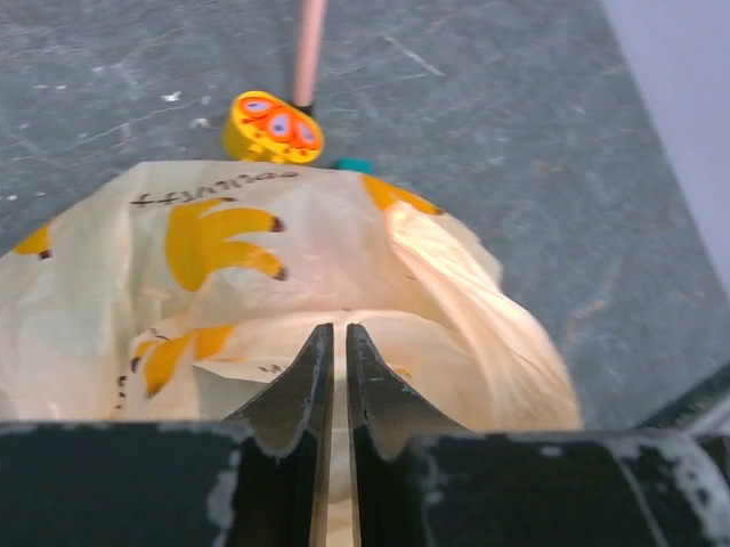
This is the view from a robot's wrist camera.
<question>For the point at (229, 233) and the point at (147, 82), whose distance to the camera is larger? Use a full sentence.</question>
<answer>As for the point at (229, 233) and the point at (147, 82), the farther away is the point at (147, 82).</answer>
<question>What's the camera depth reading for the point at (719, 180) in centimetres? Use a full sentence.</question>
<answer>The point at (719, 180) has a depth from the camera of 63.0 centimetres.</answer>
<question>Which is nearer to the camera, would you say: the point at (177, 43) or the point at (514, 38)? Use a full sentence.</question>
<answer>Comparing the point at (177, 43) and the point at (514, 38), the smaller distance from the camera belongs to the point at (177, 43).</answer>
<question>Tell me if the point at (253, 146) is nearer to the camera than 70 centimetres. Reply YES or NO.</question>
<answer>YES</answer>
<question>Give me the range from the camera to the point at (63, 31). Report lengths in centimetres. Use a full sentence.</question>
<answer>Along the camera's viewing axis, the point at (63, 31) is 30.0 centimetres out.</answer>
